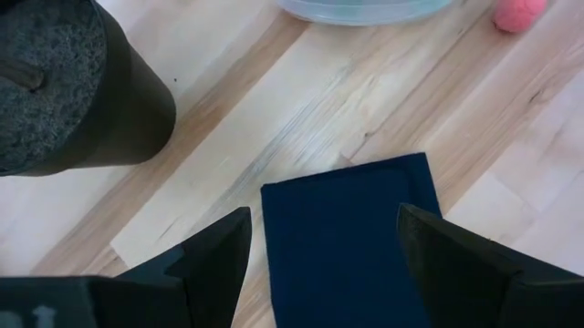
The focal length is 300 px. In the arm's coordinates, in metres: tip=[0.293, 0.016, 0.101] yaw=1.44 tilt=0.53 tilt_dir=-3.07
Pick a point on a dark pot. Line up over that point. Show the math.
Dark pot: pixel (82, 91)
Spot straight below the gripper: (327, 217)
Error right in the picture ≈ -0.141 m
Error up in the picture ≈ 0.073 m
Picture right, in the arm's axes = (cos(yaw), sin(yaw)) = (cos(1.44), sin(1.44)) = (0.130, 0.991)
Picture up, in the arm's axes = (-sin(yaw), cos(yaw)) = (-0.991, 0.130)
Move = error right × picture right + error up × picture up = -0.141 × (0.130, 0.991) + 0.073 × (-0.991, 0.130) = (-0.091, -0.130) m
New position = tip + move = (0.293, 0.016) + (-0.091, -0.130) = (0.202, -0.114) m
Length of the move = √((-0.091)² + (-0.130)²) = 0.159 m
Lined up already (within 0.02 m)? 0.159 ≥ 0.02, so no
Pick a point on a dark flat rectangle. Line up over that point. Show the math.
Dark flat rectangle: pixel (351, 246)
Spot straight below the gripper: (327, 217)
Error right in the picture ≈ 0.017 m
Error up in the picture ≈ -0.020 m
Picture right, in the arm's axes = (cos(yaw), sin(yaw)) = (cos(1.44), sin(1.44)) = (0.130, 0.991)
Picture up, in the arm's axes = (-sin(yaw), cos(yaw)) = (-0.991, 0.130)
Move = error right × picture right + error up × picture up = 0.017 × (0.130, 0.991) + (-0.020) × (-0.991, 0.130) = (0.022, 0.014) m
New position = tip + move = (0.293, 0.016) + (0.022, 0.014) = (0.315, 0.030) m
Length of the move = √(0.022² + 0.014²) = 0.026 m
Lined up already (within 0.02 m)? 0.026 ≥ 0.02, so no
